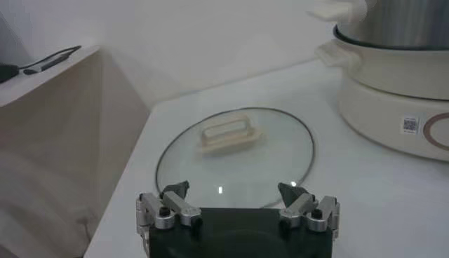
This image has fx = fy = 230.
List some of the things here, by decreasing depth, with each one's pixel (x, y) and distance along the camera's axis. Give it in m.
black electronic device: [55, 59]; 0.465 m
black electronic device: [7, 71]; 0.444 m
glass pot lid: [239, 158]; 0.398 m
white electric cooker: [393, 56]; 0.251 m

